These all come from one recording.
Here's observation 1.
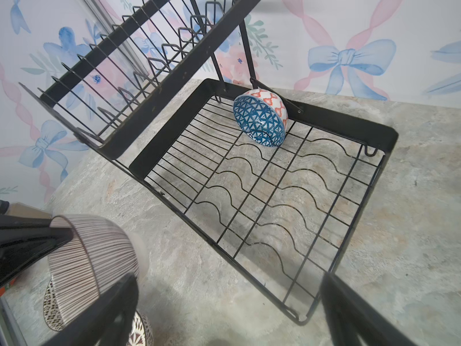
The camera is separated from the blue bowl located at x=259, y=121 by 39.2 cm.
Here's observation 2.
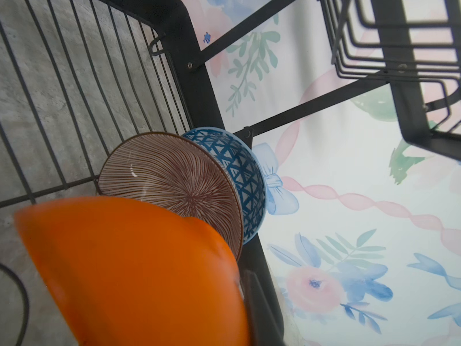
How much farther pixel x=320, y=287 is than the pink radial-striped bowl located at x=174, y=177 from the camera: 25.5 cm.
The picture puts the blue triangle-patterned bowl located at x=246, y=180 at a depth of 17.4 cm.
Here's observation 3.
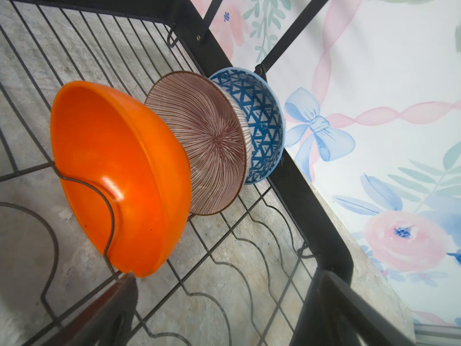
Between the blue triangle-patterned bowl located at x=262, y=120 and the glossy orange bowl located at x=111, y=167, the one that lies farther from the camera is the blue triangle-patterned bowl.
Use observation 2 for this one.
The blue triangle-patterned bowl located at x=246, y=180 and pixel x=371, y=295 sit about 41.5 cm from each other.
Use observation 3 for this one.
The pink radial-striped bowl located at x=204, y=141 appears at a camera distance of 20.8 cm.
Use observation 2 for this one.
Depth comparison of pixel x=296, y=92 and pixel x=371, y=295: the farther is pixel x=371, y=295.
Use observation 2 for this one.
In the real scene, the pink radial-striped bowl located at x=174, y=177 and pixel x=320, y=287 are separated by 42.5 cm, point to point.
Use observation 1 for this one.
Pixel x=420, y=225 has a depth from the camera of 27.8 cm.
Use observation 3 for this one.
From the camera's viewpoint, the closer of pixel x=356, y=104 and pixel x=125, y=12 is pixel x=125, y=12.
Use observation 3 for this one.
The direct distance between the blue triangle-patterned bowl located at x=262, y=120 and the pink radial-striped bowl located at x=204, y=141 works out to 6.4 cm.
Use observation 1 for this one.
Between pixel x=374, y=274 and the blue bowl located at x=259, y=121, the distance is 29.5 cm.
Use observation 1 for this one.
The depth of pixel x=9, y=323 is 41.0 cm.
